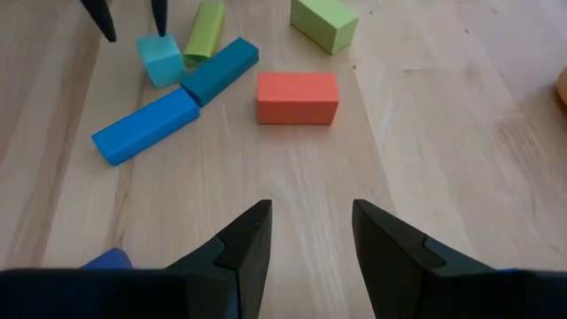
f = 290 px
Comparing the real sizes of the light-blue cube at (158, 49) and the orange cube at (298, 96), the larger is the orange cube.
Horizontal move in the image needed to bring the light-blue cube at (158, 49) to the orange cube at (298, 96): right.
